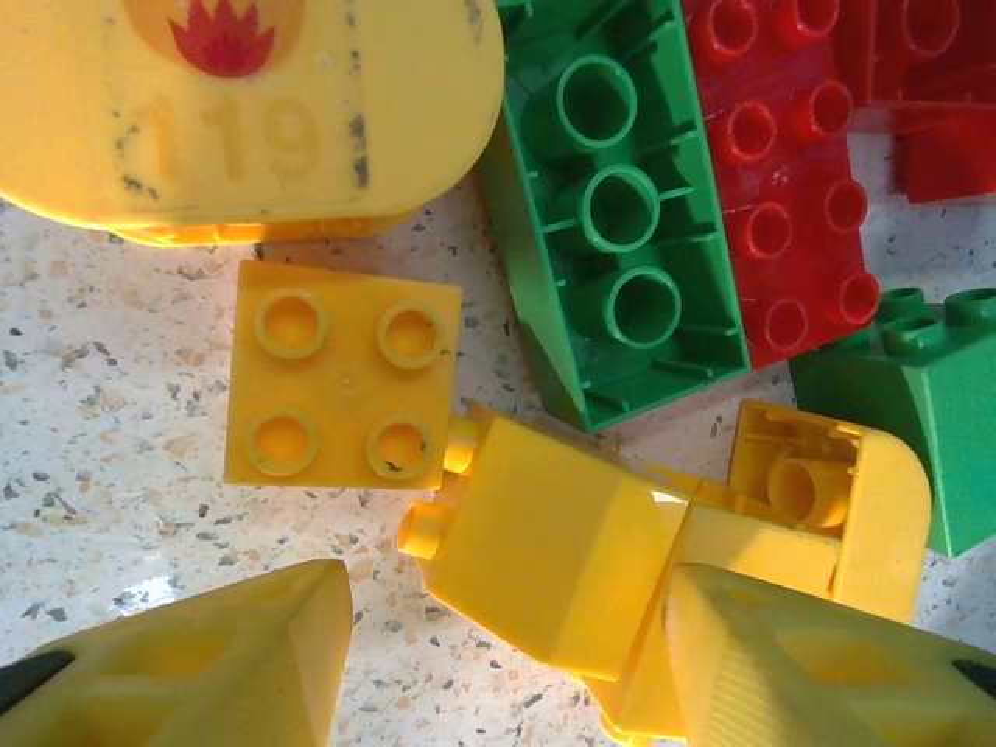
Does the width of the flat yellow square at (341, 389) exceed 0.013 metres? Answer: yes
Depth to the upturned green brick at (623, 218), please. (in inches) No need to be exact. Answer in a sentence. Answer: The camera is separated from the upturned green brick at (623, 218) by 4 inches.
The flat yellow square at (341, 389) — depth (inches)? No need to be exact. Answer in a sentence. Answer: The depth of the flat yellow square at (341, 389) is 3 inches.
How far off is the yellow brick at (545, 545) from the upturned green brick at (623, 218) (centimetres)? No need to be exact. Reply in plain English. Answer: Straight-line distance, the upturned green brick at (623, 218) to the yellow brick at (545, 545): 5 centimetres.
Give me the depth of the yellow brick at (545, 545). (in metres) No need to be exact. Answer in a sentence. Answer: Measured from the camera, the yellow brick at (545, 545) is 0.09 metres away.
